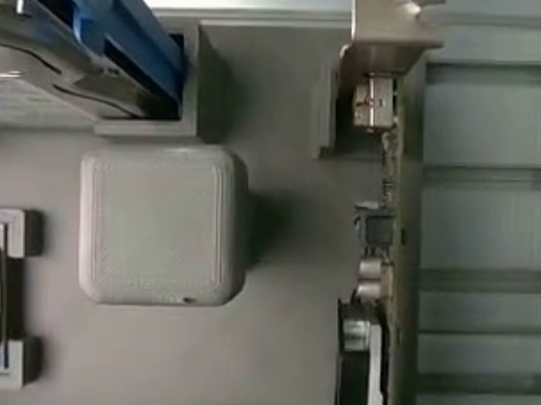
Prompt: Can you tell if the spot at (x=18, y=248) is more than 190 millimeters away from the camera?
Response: Yep

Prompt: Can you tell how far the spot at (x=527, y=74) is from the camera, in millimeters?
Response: 269 millimeters

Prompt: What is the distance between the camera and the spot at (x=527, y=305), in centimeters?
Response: 26.6 centimeters

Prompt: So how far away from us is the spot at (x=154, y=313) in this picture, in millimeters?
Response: 268 millimeters

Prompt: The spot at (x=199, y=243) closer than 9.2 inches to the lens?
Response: Yep

